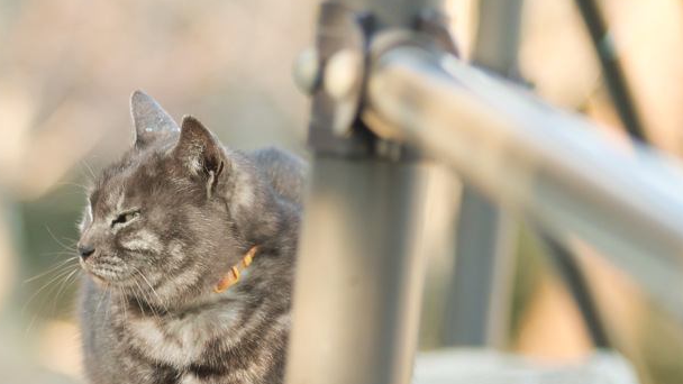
**Question:** In three-dimensional space, how far apart are the cat near [187, 299] and the metal clamp fitting near [349, 75]?
**Answer:** Roughly 16.4 inches.

**Question:** What's the actual width across the metal clamp fitting near [349, 75]?
**Answer:** Roughly 2.6 inches.

